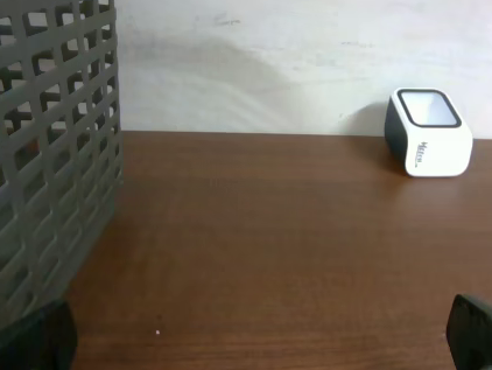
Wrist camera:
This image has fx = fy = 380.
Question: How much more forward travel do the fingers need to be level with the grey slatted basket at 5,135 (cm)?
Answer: About 11.8 centimeters.

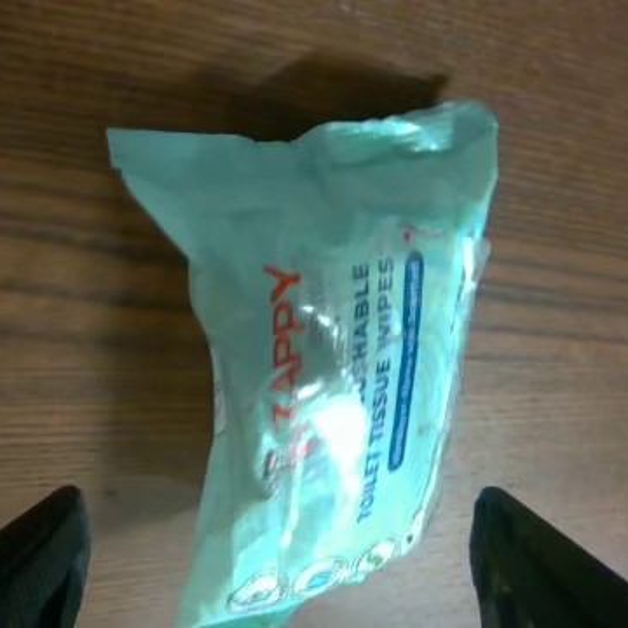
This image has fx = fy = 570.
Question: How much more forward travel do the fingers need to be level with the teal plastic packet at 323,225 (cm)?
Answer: About 2.5 centimeters.

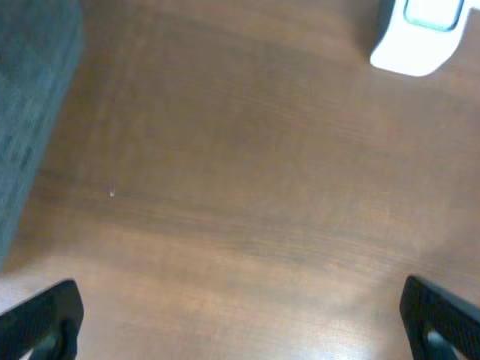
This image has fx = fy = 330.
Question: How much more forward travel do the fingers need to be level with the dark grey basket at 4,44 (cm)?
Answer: About 17.8 centimeters.

